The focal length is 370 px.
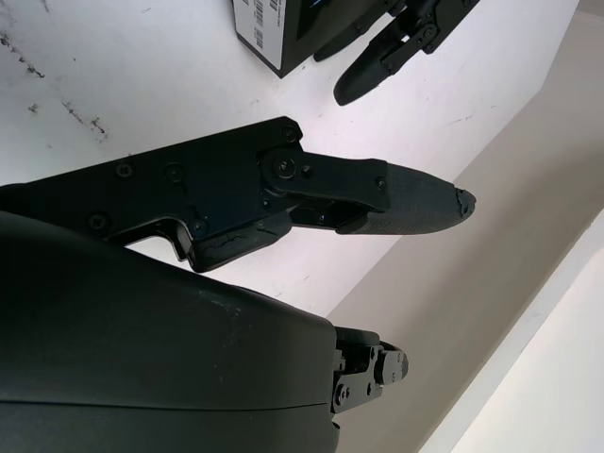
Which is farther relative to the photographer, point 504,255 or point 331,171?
point 504,255

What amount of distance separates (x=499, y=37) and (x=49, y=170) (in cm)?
62.5

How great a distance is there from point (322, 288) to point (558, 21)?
0.723 m

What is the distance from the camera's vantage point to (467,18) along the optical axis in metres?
0.451

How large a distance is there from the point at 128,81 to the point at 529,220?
0.992 m

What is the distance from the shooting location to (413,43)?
0.272m

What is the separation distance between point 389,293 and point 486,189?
0.383 metres

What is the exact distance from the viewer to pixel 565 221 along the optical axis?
932mm

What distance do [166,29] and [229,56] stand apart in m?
0.047

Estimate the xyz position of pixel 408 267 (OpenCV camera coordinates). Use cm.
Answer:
(23.2, 9.5, 87.8)

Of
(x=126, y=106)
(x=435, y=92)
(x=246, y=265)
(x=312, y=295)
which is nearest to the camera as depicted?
(x=126, y=106)

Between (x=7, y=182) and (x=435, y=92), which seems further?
(x=435, y=92)

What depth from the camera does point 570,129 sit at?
1.017 meters

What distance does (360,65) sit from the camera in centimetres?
28.8

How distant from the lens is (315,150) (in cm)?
38.0

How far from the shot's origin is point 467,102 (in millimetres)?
641

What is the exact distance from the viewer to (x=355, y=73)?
0.292 m

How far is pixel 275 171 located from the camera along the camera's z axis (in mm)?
84

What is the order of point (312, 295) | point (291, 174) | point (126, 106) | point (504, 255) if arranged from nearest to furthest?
point (291, 174) → point (126, 106) → point (312, 295) → point (504, 255)

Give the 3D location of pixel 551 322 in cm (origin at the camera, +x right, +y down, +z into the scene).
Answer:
(51.6, 20.3, 78.5)

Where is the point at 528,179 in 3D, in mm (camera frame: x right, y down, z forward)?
(576, -126, 973)

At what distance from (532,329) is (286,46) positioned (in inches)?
31.52

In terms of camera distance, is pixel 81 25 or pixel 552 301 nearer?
pixel 81 25
